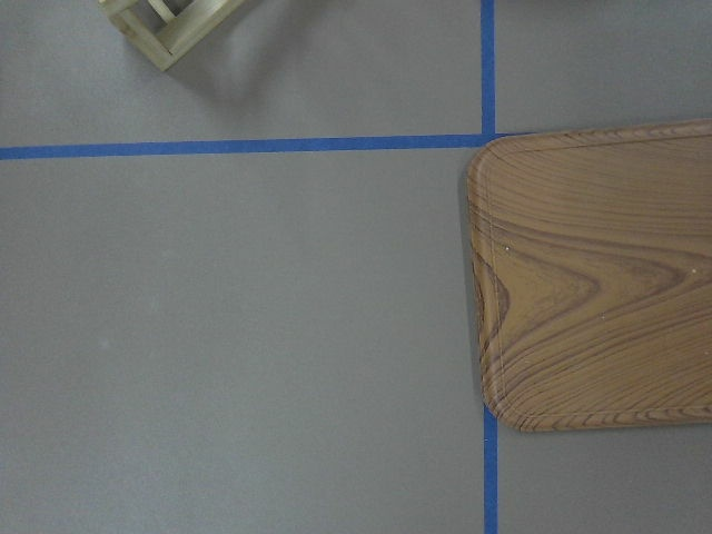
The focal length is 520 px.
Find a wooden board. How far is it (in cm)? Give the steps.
Pixel: (592, 221)
Opposite edges: (588, 132), (605, 426)
Span in pixels = √((605 − 588)² + (426 − 132)²) = 294 px
True span ≈ 21.2 cm
Depth = focal length × true span ÷ span in pixels = 520 × 21.2 ÷ 294 = 37.5 cm
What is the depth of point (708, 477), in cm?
37.2
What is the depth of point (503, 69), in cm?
39.1
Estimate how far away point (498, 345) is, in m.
0.377
